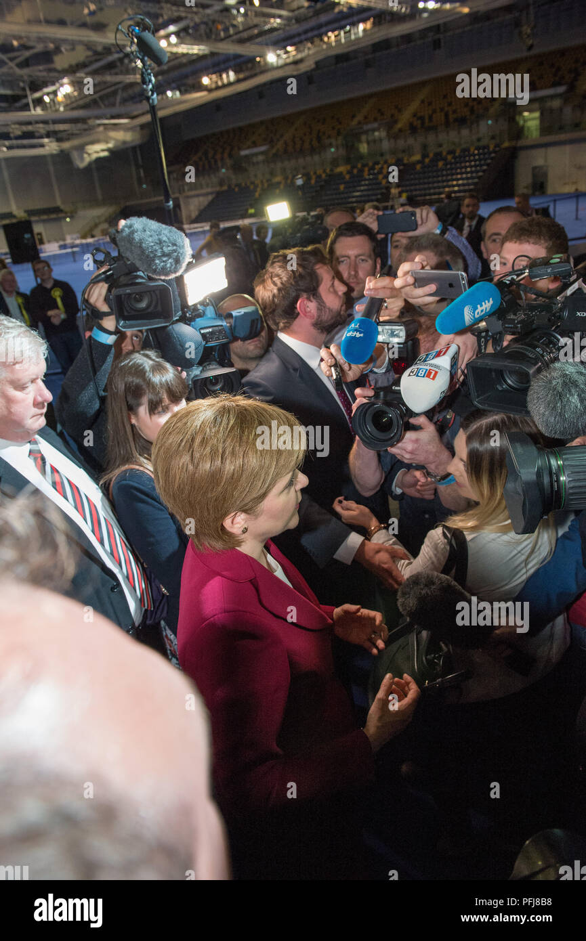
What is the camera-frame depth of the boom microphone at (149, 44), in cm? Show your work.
Edges: (134, 21), (159, 67)
Physical span parallel to the image plane ≈ 20.1 cm
Apparent span = √((159 − 134)² + (67 − 21)²) = 52 px
Focal length ≈ 540 px
Distance = focal length × physical span ÷ apparent span = 540 × 20.1 ÷ 52 = 208.7 cm
